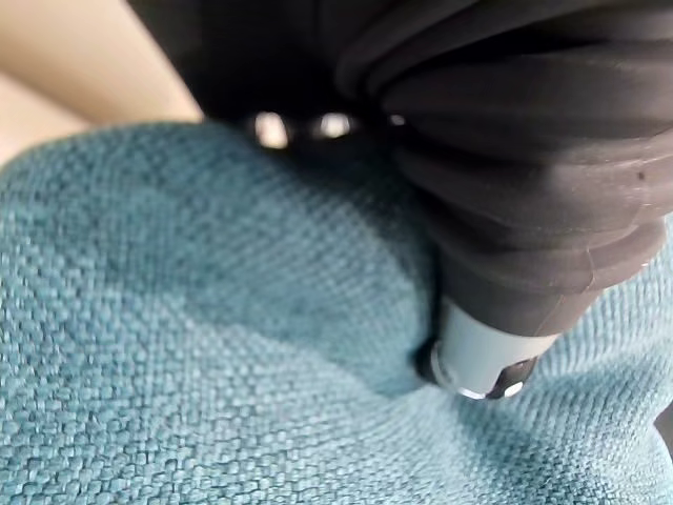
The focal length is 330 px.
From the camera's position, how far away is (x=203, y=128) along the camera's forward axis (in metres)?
0.073

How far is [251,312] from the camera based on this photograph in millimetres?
77

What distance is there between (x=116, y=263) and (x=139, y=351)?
2.0 cm

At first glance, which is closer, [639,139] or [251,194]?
[639,139]

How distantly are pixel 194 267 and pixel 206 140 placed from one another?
0.028 meters

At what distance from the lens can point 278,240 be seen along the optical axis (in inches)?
2.90

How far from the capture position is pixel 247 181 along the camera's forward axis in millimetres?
72

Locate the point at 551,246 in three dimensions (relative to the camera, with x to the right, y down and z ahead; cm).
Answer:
(3.6, -0.4, 5.8)

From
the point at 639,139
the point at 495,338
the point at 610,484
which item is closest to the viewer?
the point at 639,139

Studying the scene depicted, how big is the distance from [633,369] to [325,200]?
0.099 meters

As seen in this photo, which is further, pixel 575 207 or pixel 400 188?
pixel 400 188

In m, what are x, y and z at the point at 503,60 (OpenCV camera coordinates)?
(0.022, -0.029, 0.045)

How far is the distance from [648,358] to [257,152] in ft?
0.389

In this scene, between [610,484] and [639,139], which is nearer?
[639,139]

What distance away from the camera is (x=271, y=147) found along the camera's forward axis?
0.076 m

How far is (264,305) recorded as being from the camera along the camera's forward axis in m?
0.077

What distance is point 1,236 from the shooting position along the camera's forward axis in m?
0.066

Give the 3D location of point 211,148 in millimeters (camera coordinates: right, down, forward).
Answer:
(-29, -27, 72)

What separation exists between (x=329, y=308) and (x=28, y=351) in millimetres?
62

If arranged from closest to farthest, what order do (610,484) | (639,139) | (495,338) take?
1. (639,139)
2. (495,338)
3. (610,484)

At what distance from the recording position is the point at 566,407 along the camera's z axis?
0.313 feet

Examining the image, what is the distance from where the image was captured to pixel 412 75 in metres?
0.055
